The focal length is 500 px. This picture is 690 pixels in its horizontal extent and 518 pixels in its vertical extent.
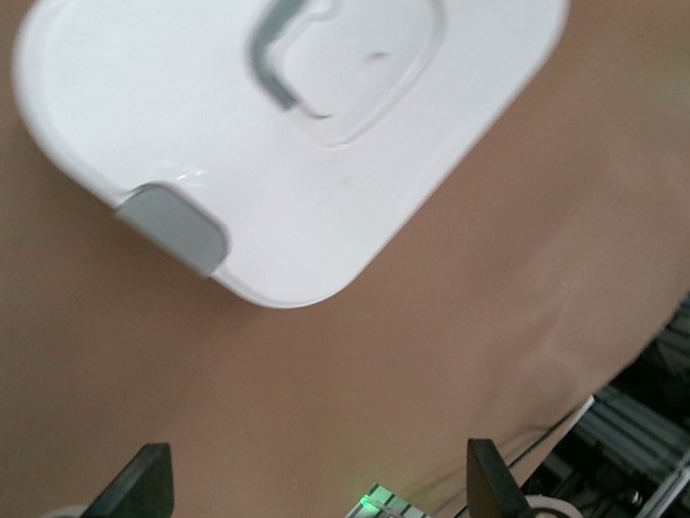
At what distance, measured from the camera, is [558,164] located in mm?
605

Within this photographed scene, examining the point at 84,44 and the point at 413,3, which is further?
the point at 413,3

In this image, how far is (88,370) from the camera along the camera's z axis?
1.485ft

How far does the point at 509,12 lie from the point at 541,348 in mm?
492

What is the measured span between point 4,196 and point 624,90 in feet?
2.207

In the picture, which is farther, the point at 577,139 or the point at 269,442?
the point at 577,139

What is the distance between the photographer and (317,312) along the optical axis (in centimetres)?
53.3

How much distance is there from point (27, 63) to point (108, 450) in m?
0.377

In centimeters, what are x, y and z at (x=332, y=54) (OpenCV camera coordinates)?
(-0.7, -12.4, 30.3)

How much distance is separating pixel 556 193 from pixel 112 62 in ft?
1.736

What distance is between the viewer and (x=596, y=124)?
2.007 ft

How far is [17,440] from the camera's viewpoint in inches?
17.57

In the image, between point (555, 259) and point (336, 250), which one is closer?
point (336, 250)

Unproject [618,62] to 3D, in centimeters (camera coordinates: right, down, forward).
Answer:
(33.1, -23.8, 59.3)

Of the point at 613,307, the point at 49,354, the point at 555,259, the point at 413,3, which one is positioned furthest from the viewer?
the point at 613,307

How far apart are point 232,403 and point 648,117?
0.630 m

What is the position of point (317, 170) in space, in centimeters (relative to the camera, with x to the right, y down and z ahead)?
(-1.8, -5.6, 32.1)

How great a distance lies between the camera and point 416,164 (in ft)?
1.140

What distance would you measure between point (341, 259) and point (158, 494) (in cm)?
22.3

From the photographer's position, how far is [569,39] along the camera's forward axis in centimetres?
55.3

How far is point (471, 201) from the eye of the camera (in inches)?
22.37

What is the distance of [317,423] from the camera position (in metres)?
0.579

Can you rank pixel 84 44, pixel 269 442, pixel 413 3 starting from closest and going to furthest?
pixel 84 44 < pixel 413 3 < pixel 269 442
